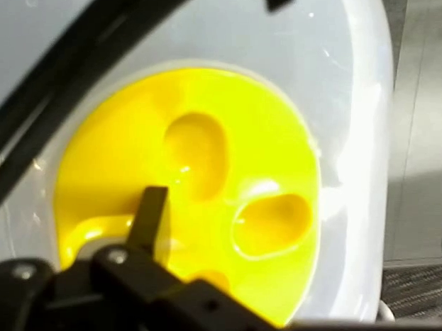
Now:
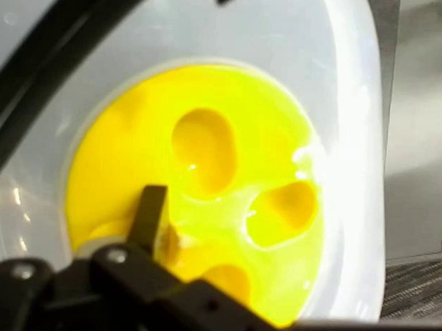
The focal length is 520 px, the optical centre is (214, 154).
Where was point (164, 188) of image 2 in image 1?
moved
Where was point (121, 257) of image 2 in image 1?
on the gripper
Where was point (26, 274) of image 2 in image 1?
on the gripper
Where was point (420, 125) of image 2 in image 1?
out of view
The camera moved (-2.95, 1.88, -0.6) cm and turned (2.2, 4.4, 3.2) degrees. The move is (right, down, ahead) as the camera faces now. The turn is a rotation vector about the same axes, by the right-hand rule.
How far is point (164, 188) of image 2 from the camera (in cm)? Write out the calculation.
Match in image 1: it moved, so can't triangulate
Depth by eye ≈ 15.0 cm
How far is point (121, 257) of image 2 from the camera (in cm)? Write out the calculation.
Match in image 1: it moves with the camera, so can't triangulate
Depth by eye ≈ 11.3 cm
